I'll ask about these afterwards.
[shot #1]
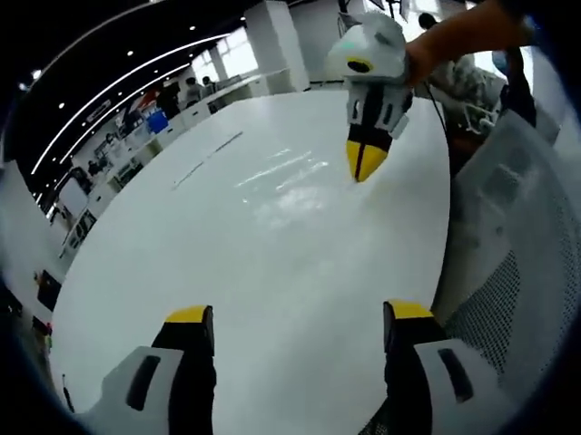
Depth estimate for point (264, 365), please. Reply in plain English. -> In camera coordinates, point (264, 365) has a depth of 14.9 centimeters.
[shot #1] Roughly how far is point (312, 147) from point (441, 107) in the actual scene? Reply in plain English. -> A string stretched from point (312, 147) to point (441, 107) would measure 50.5 centimeters.
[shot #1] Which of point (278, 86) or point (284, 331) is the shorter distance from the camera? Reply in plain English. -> Of point (278, 86) and point (284, 331), the shallower in depth is point (284, 331).
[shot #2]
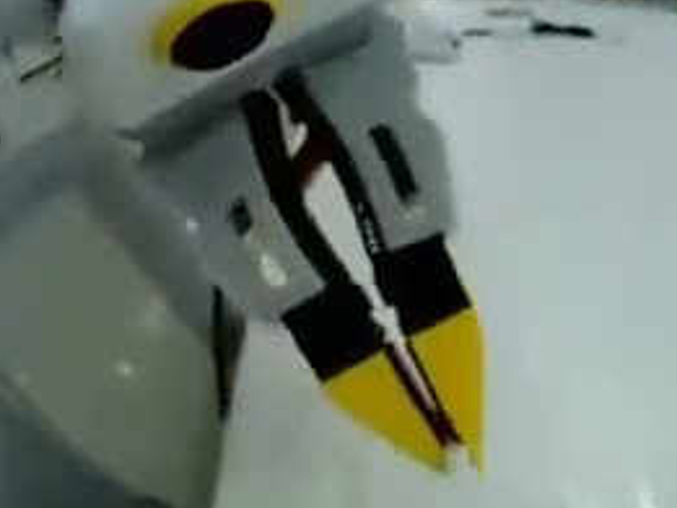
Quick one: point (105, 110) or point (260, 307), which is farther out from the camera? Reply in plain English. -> Between point (260, 307) and point (105, 110), the greater distance from the camera belongs to point (260, 307).
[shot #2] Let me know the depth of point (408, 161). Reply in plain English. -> The scene depth at point (408, 161) is 14.7 centimeters.
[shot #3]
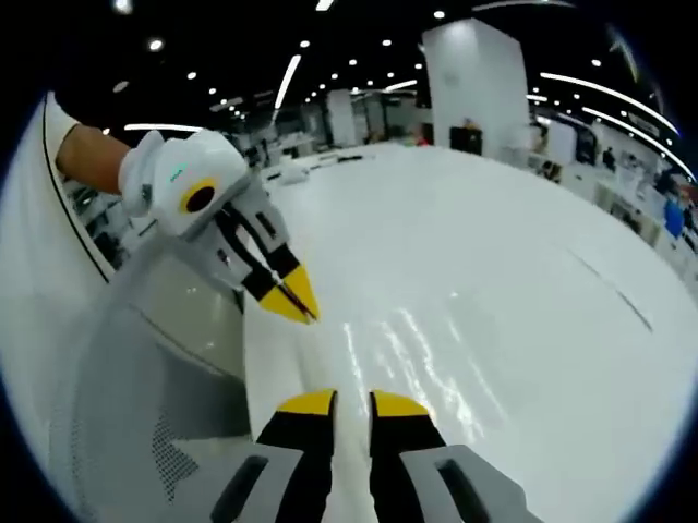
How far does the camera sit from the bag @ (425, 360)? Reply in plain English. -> By my estimate, the bag @ (425, 360) is 20.8 centimeters from the camera.
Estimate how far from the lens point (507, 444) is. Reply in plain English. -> The depth of point (507, 444) is 12.0 centimeters.
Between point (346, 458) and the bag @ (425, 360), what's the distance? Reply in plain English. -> The straight-line distance between point (346, 458) and the bag @ (425, 360) is 12.0 centimeters.
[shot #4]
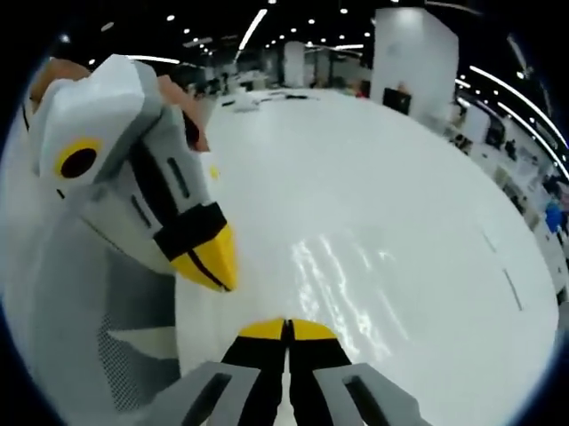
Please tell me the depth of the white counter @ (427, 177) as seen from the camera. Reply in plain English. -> The scene depth at the white counter @ (427, 177) is 36.3 centimeters.
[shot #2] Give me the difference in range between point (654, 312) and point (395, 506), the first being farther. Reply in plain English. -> The depth of point (654, 312) exceeds that of point (395, 506) by 8.0 centimeters.
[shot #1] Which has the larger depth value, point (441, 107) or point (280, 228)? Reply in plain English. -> Between point (441, 107) and point (280, 228), the one lying at greater depth is point (441, 107).
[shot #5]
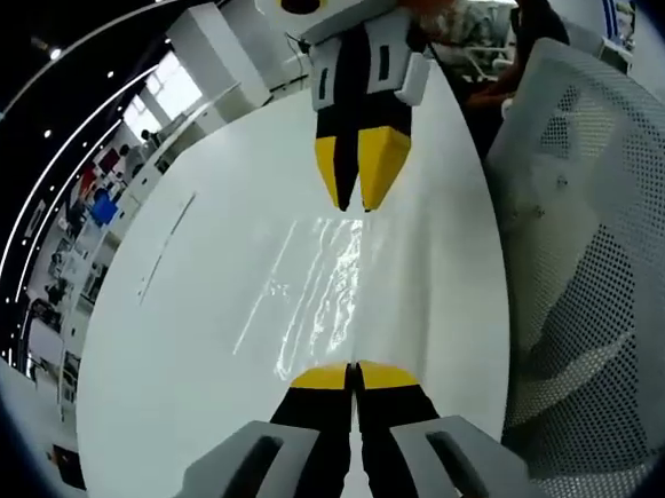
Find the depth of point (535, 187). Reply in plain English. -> The z-distance from the camera to point (535, 187) is 15.6 centimeters.
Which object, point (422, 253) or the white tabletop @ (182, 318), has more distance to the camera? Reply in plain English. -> Of point (422, 253) and the white tabletop @ (182, 318), the one with the larger depth is the white tabletop @ (182, 318).
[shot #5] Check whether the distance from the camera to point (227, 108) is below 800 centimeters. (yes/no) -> Yes.
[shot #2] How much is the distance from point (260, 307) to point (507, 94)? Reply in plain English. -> distance from point (260, 307) to point (507, 94) is roughly 60.1 centimeters
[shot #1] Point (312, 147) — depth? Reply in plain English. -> The scene depth at point (312, 147) is 38.5 centimeters.
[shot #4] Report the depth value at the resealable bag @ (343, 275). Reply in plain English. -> The estimated depth of the resealable bag @ (343, 275) from the camera is 20.6 centimeters.
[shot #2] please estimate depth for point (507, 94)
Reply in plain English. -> The distance from the camera to point (507, 94) is 66.2 centimeters.
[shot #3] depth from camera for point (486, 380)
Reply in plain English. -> The camera is separated from point (486, 380) by 17.5 centimeters.
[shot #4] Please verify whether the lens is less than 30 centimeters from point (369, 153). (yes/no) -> No.
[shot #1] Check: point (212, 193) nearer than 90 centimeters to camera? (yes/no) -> Yes.
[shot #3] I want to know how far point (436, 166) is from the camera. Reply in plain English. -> Point (436, 166) appears at a camera distance of 82.8 centimeters.
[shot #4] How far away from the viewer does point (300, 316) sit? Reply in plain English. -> Point (300, 316) is at a depth of 17.5 centimeters.
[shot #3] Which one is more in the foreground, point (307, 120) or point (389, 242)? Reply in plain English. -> Of point (307, 120) and point (389, 242), nearest the camera position is point (389, 242).
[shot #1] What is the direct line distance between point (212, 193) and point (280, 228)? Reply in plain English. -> Measured in 3D, the distance from point (212, 193) to point (280, 228) is 19.7 centimeters.
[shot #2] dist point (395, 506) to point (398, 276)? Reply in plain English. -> Measured in 3D, the distance from point (395, 506) to point (398, 276) is 13.0 centimeters.
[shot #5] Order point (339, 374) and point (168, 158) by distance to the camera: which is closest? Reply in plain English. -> The nearer to the camera, of point (339, 374) and point (168, 158), is point (339, 374).
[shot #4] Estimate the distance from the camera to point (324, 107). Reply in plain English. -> The estimated depth of point (324, 107) from the camera is 74.5 centimeters.
